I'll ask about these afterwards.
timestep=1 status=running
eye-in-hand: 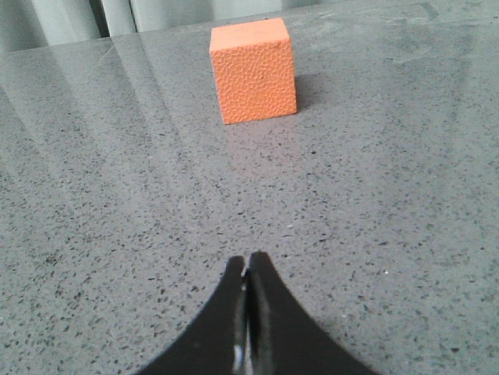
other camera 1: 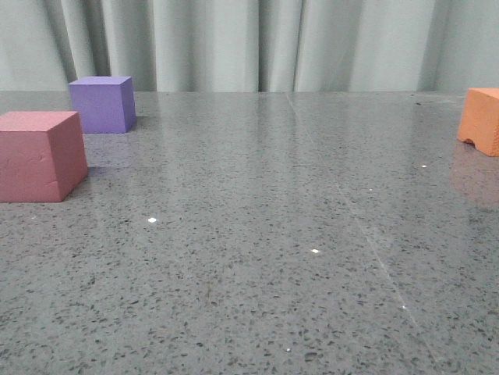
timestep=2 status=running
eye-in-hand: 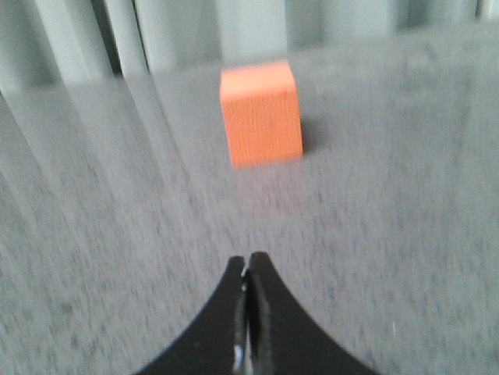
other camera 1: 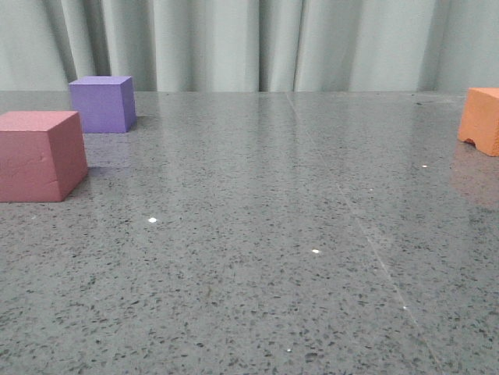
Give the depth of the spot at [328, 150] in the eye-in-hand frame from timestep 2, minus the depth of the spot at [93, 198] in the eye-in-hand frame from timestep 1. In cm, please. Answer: 7.6
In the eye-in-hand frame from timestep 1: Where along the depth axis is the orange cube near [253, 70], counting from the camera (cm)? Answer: 28.6
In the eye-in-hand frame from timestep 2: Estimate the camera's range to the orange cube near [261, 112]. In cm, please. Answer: 30.1
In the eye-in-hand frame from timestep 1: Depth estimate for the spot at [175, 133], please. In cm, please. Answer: 31.1
